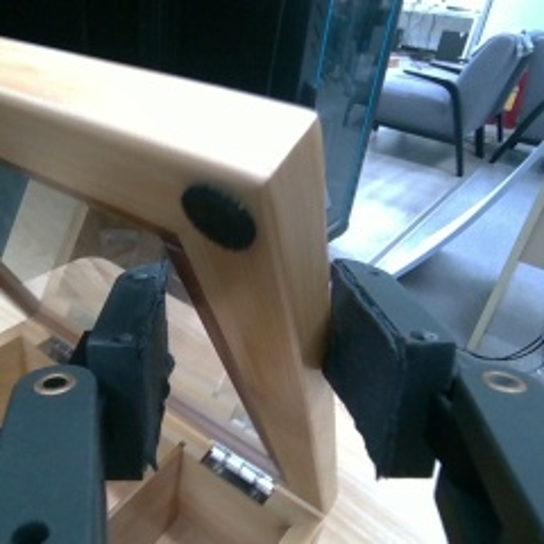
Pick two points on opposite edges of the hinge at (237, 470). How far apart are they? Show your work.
Actual size ≈ 3.8 cm
Endpoints: (210, 452), (271, 494)
Size in the image = sqrt((271 - 210)^2 + (494 - 452)^2) = 74 px
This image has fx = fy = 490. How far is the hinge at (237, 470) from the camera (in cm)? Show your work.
Distance from the camera = focal length * actual size / size in the image = 490 * 3.8 / 74 = 25.2 cm
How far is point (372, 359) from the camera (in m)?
0.08
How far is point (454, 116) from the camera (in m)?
2.72
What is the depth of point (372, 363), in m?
0.08
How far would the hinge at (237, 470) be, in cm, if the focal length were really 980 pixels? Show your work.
Distance from the camera = focal length * actual size / size in the image = 980 * 3.8 / 74 = 50.3 cm
